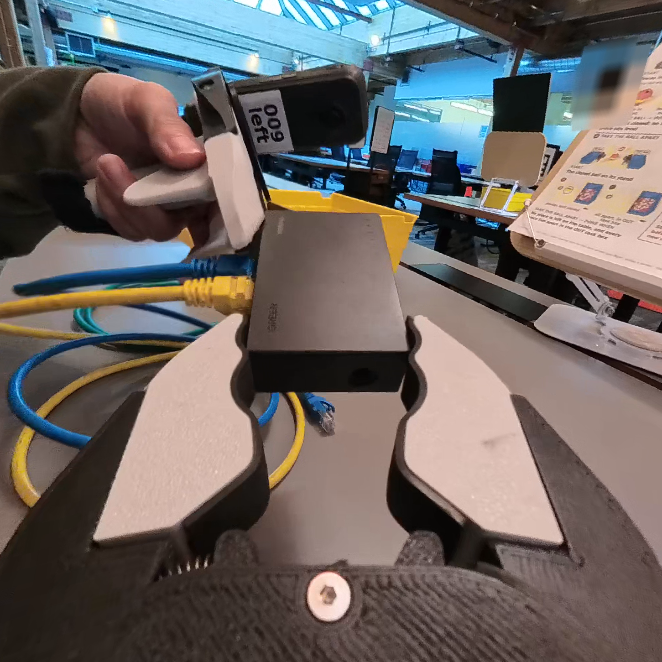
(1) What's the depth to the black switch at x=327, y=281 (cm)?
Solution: 14
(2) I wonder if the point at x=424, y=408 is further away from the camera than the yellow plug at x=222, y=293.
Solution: no
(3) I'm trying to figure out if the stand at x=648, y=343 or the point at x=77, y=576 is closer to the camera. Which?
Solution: point at x=77, y=576
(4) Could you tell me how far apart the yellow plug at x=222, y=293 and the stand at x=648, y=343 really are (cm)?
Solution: 54
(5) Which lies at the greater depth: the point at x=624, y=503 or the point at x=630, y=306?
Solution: point at x=630, y=306
